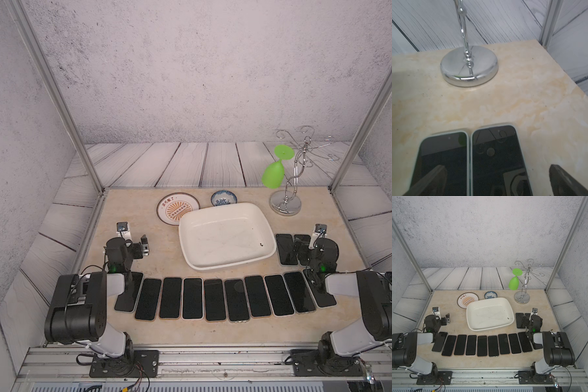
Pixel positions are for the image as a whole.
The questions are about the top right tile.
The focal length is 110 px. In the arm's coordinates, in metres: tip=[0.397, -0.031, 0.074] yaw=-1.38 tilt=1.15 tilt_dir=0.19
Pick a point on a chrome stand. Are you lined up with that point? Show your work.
Chrome stand: pixel (469, 66)
Going straight down, the gripper lands at: (498, 175)
Offset right in the image ≈ -0.067 m
Offset up in the image ≈ 0.197 m
Image right, in the arm's axes = (cos(yaw), sin(yaw)) = (cos(-1.38), sin(-1.38)) = (0.190, -0.982)
Image up, in the arm's axes = (-sin(yaw), cos(yaw)) = (0.982, 0.190)
Move = offset right × image right + offset up × image up = -0.067 × (0.190, -0.982) + 0.197 × (0.982, 0.190) = (0.181, 0.103) m
Goal = tip + move = (0.397, -0.031) + (0.181, 0.103) = (0.578, 0.072) m
Length of the move = √(0.181² + 0.103²) = 0.208 m
Lined up (within 0.02 m)? 0.208 ≥ 0.02, so no
